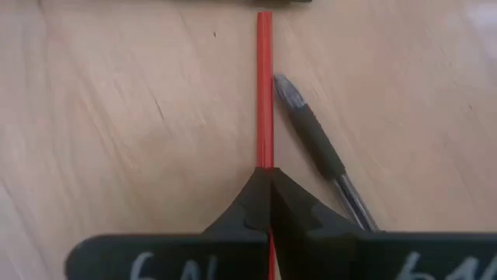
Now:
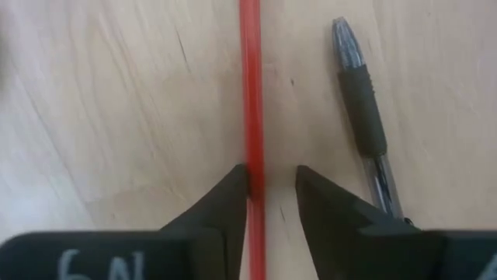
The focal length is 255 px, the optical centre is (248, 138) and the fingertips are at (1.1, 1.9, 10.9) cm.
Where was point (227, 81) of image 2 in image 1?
[204, 132]
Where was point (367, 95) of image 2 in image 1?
[314, 125]
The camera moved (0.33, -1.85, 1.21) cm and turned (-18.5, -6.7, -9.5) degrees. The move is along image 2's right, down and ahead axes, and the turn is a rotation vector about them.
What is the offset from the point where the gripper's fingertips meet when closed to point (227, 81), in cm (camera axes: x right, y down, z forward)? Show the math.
Same point in image 1: (204, 132)
Lens distortion: small
Without the rotation = (204, 132) rotated by (18.5, 6.7, 9.5) degrees = (241, 42)
Parallax in y = 42 - 81 = -39 px
Pixels from centre = 42 - 138 = -96 px
Depth = (focal length * move down - pixels from centre * move ahead) / parallax = (255 * (-1.85) - (-96) * 1.21) / (-39) = (-471.75 - (-116.16)) / (-39) = -355.59 / (-39) = 9.1 cm
Right of the camera = (x - centre x) * depth / focal length = (227 - 248) * 9.1 / 255 = -0.7 cm
Down from the camera = (y - centre y) * depth / focal length = (81 - 138) * 9.1 / 255 = -2.0 cm
From the fingertips = (right, down, depth) - fingertips = (-0.7, -2.0, 9.1) - (1.1, 1.9, 10.9) = (-1.8, -3.9, -1.8) cm
Would closing now pinch that exact spot? no
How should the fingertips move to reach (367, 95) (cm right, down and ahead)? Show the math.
Same point in image 1: (314, 125)
Lens distortion: small
Without the rotation = (314, 125) rotated by (18.5, 6.7, 9.5) degrees = (361, 51)
Parallax in y = 51 - 95 = -44 px
Pixels from centre = 51 - 138 = -87 px
Depth = (focal length * move down - pixels from centre * move ahead) / parallax = (255 * (-1.85) - (-87) * 1.21) / (-44) = (-471.75 - (-105.27)) / (-44) = -366.48 / (-44) = 8.3 cm
Right of the camera = (x - centre x) * depth / focal length = (367 - 248) * 8.3 / 255 = 3.9 cm
Down from the camera = (y - centre y) * depth / focal length = (95 - 138) * 8.3 / 255 = -1.4 cm
From the fingertips = (right, down, depth) - fingertips = (3.9, -1.4, 8.3) - (1.1, 1.9, 10.9) = (2.8, -3.3, -2.6) cm
Would closing now pinch that exact spot? no
